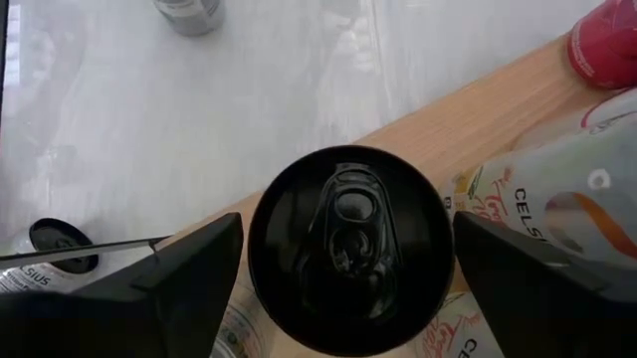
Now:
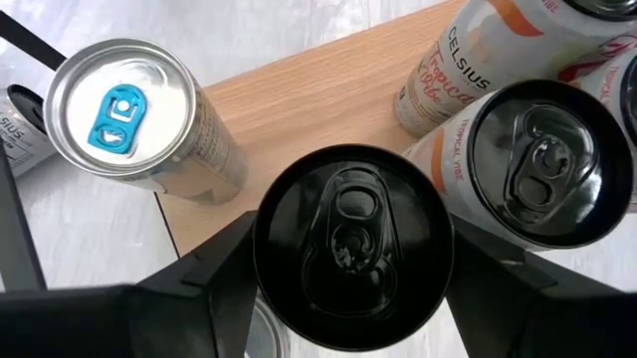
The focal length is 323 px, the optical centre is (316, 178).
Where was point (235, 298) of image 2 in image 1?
on the gripper
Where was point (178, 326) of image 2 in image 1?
on the gripper
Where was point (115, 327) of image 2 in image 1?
on the gripper
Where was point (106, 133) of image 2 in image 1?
out of view
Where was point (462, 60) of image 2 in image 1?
[533, 226]
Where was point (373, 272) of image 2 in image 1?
moved
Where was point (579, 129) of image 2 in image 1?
out of view
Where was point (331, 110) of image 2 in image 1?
hidden
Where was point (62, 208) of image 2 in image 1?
hidden
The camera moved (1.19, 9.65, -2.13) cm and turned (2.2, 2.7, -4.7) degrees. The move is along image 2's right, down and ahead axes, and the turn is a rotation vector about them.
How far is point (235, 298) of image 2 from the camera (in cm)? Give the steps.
Same point in image 1: it moves with the camera, so can't triangulate
Estimated depth ≈ 7.6 cm
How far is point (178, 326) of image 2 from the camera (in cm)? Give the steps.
Same point in image 1: it moves with the camera, so can't triangulate
Estimated depth ≈ 5.3 cm
